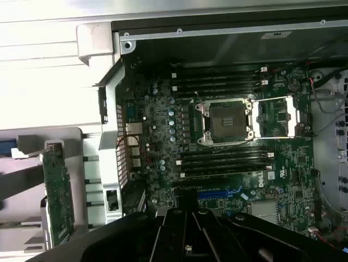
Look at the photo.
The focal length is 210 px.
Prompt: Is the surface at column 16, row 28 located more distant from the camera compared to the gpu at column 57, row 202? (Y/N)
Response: Y

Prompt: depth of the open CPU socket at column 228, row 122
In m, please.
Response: Close to 0.350 m.

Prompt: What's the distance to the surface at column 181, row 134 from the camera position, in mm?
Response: Maybe 350 mm.

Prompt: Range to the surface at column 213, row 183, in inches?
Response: 13.9 in from the camera.

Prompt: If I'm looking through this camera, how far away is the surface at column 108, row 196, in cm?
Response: Looks like 20.3 cm.

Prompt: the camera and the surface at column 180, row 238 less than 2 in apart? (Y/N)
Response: N

